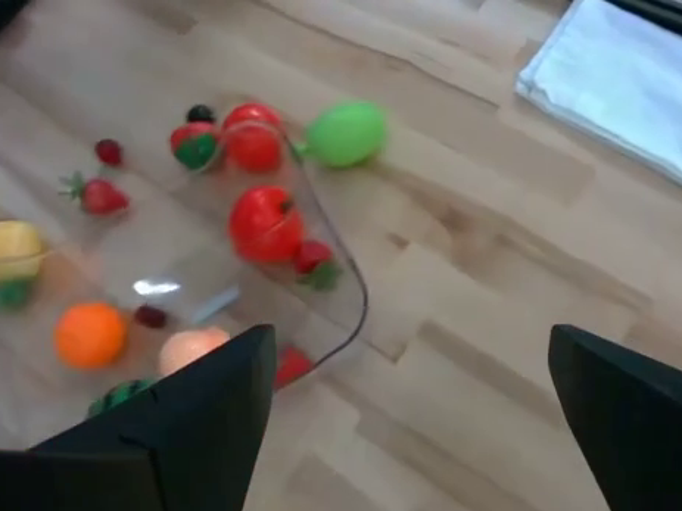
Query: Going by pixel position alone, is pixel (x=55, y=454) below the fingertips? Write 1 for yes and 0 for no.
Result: 1
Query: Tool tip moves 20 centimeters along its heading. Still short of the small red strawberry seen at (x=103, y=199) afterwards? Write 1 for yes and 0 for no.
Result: 1
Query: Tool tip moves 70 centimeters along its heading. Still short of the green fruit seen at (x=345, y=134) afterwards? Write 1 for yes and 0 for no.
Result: 0
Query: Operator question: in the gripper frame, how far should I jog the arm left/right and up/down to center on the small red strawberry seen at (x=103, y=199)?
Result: left by 10.0 inches, down by 1.5 inches
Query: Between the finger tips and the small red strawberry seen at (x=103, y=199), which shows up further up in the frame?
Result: the small red strawberry seen at (x=103, y=199)
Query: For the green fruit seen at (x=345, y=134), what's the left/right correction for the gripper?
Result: left by 1.5 inches
